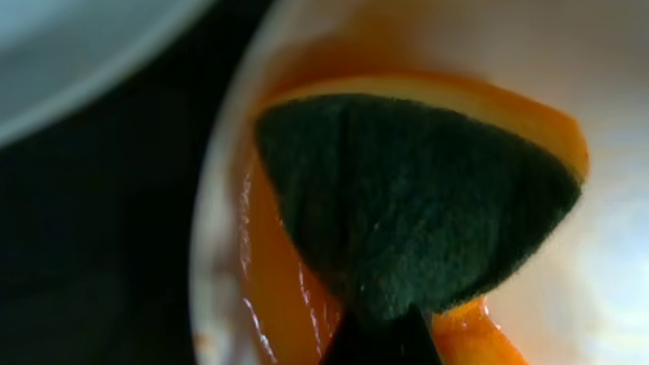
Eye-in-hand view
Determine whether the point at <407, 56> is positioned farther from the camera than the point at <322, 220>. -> yes
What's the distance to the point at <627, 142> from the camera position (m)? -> 0.113 m
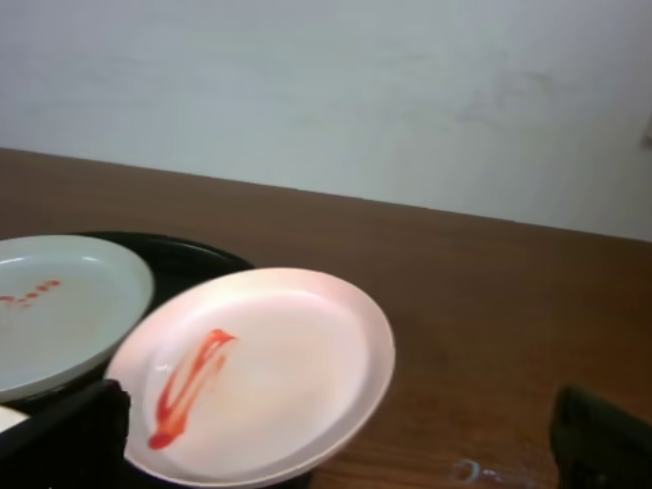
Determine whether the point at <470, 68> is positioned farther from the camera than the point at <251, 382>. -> yes
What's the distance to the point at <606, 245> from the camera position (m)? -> 0.578 m
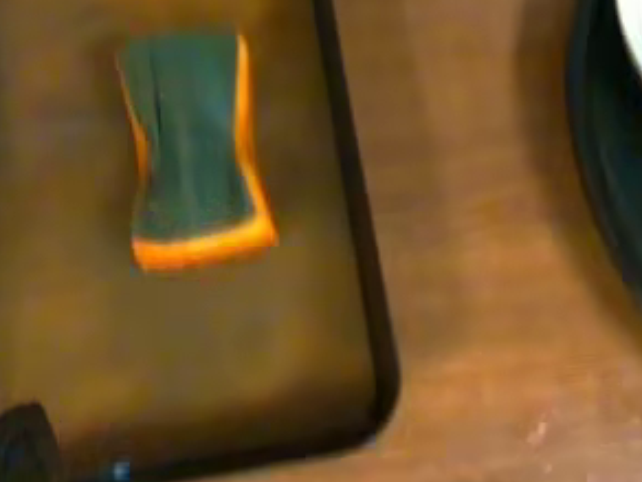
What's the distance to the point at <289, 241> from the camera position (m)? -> 0.310 m
